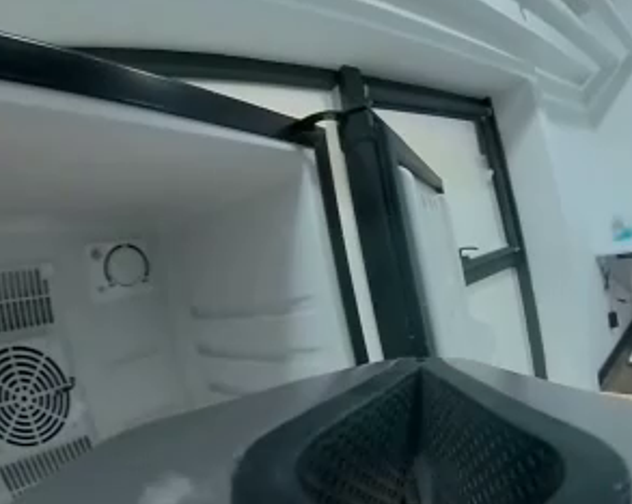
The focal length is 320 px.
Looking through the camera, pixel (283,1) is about 0.745 metres away.
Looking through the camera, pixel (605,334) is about 1.448 metres away.
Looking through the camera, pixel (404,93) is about 1.231 metres away.
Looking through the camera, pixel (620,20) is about 0.906 metres away.
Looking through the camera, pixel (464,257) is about 1.364 metres away.
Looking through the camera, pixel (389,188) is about 0.230 metres away.
